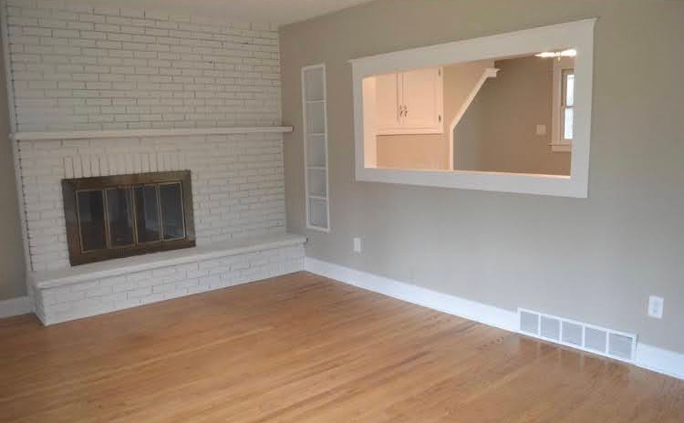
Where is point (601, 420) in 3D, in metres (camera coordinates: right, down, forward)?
(1.24, 1.00, 2.69)

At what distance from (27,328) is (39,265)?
20.7 inches

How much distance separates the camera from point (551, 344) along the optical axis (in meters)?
3.63

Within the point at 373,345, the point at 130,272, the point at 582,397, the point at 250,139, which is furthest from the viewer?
the point at 250,139

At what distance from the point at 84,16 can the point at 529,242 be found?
3802 mm

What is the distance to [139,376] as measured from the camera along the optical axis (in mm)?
3311

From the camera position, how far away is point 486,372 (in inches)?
128

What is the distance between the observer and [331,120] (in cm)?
513

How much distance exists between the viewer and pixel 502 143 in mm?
6602

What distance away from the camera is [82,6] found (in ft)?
14.7

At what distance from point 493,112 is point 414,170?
2.62m

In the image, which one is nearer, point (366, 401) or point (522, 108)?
point (366, 401)

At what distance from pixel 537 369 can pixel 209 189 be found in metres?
3.33

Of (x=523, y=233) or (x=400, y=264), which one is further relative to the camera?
(x=400, y=264)

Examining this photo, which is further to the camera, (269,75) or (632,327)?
(269,75)

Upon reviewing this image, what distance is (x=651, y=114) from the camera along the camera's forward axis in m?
3.04

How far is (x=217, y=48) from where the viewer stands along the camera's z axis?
17.1 ft

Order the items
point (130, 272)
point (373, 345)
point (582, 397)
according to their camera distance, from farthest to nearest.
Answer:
point (130, 272) → point (373, 345) → point (582, 397)

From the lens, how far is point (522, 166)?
6594 millimetres

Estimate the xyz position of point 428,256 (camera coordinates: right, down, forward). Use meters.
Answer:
(0.68, 0.35, 4.43)

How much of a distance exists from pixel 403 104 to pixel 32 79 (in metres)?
3.34

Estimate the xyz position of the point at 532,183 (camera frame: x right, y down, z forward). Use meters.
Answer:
(1.22, -0.18, 3.63)

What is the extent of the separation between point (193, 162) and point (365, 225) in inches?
66.1
